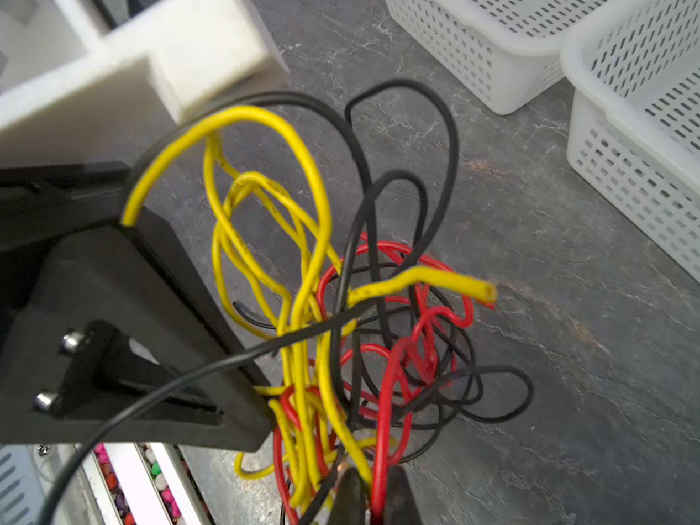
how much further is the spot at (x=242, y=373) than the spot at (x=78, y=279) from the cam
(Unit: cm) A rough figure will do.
about 3 cm

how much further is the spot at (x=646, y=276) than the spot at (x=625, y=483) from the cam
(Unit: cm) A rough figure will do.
about 5 cm

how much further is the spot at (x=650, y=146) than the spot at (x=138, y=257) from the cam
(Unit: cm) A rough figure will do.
about 9 cm

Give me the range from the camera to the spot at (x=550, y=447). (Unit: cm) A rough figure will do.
about 25 cm

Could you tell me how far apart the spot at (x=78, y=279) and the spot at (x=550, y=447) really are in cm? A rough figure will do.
about 29 cm

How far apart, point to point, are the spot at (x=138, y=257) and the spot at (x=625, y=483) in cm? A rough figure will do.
about 31 cm

